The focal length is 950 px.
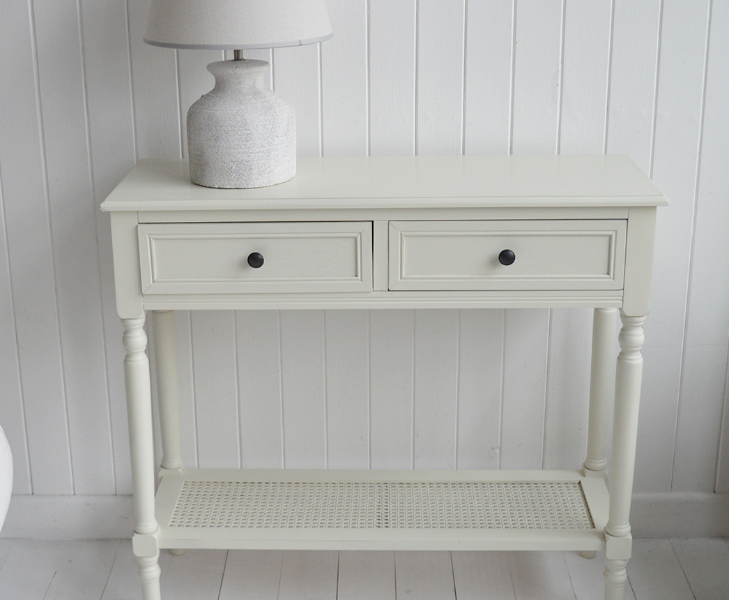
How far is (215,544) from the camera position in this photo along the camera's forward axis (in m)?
1.89

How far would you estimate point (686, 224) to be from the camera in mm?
1995

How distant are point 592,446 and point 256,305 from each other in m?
0.84

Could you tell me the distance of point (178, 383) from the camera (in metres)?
2.14

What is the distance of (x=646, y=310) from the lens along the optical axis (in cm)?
167

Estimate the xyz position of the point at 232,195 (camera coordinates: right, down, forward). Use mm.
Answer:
(-229, -181, 1646)

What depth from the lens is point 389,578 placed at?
6.78ft

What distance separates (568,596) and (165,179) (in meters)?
1.19

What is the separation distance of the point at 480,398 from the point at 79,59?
111 cm

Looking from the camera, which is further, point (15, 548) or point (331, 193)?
point (15, 548)

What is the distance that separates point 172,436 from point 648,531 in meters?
1.11

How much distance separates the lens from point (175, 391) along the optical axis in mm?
2065

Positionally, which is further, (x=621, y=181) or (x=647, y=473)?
(x=647, y=473)

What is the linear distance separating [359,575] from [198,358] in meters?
0.59

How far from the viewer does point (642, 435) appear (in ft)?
7.05

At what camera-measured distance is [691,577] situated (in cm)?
206

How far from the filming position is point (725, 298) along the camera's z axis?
204 cm

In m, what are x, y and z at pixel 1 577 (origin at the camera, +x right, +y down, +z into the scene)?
(-0.79, 0.60, 2.11)

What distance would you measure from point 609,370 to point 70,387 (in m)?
1.19

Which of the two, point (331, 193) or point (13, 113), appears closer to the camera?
point (331, 193)

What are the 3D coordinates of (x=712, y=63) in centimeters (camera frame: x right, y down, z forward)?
(71, -48, 189)
